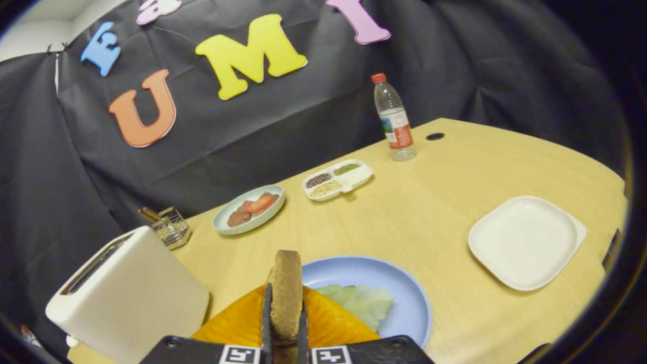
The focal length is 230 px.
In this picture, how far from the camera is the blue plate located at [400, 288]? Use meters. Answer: 0.196 m
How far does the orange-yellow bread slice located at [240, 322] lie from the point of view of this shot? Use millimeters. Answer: 86 mm
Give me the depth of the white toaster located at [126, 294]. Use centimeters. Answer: 13.1 cm
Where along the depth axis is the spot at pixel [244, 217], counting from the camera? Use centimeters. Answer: 52.9 cm
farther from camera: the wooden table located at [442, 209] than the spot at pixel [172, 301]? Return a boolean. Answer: true
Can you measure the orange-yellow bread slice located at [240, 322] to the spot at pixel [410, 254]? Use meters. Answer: 0.230 m
